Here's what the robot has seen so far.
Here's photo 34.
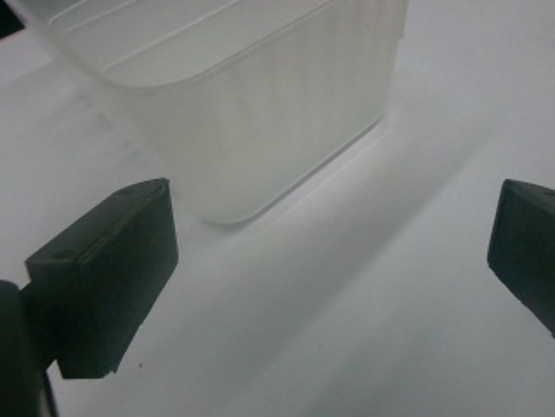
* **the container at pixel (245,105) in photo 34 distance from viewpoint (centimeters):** 13.9
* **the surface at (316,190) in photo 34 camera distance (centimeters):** 19.7
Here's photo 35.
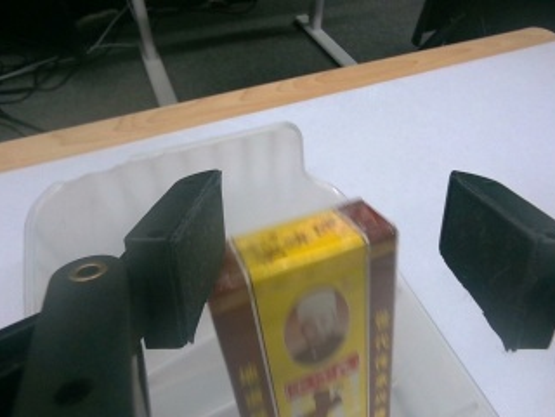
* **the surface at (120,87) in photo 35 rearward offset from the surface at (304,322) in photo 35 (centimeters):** 135.5
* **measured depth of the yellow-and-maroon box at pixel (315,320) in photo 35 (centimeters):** 11.0
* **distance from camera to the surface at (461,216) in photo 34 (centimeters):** 17.3
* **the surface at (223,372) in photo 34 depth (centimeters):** 14.9
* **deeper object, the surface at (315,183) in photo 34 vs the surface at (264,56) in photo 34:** surface at (315,183) in photo 34
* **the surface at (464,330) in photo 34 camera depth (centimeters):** 14.1
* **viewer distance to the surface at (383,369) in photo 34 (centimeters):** 13.9
